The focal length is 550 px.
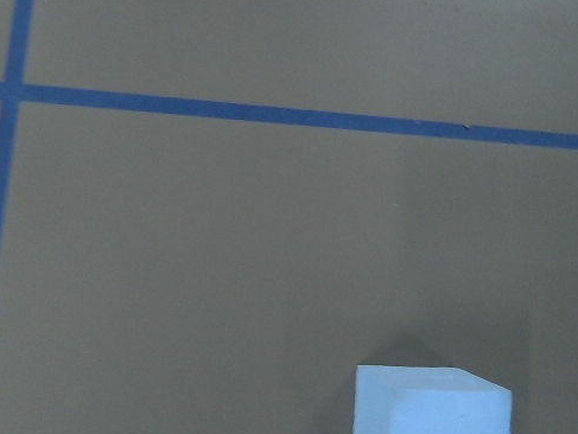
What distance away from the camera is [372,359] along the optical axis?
12.54 inches

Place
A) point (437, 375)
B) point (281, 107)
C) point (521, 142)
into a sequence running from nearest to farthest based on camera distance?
point (437, 375) → point (281, 107) → point (521, 142)

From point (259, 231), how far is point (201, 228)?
0.107 ft

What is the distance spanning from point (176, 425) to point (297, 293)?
96 mm

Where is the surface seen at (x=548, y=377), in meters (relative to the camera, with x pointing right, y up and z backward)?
(0.158, -0.098, -0.335)

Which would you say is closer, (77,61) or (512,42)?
(77,61)

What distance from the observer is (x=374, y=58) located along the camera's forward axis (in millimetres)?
330

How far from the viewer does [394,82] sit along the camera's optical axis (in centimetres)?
33.1

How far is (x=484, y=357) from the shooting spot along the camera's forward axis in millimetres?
329

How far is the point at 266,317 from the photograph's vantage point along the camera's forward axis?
31.1 centimetres

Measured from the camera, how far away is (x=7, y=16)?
11.75 inches

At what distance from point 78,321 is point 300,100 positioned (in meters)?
0.174

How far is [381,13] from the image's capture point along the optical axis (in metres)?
0.333

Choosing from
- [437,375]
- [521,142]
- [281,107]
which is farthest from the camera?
[521,142]

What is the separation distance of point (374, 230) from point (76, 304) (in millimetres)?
170

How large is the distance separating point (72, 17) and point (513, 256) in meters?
0.292

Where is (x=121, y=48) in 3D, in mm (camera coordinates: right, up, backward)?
(-94, 95, -307)

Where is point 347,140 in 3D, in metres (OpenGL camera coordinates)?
(0.034, 0.045, -0.324)

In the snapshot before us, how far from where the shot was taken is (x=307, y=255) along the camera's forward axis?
31.6cm

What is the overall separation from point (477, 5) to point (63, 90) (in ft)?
0.834

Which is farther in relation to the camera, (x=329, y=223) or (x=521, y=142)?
(x=521, y=142)

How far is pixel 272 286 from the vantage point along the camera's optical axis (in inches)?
12.29
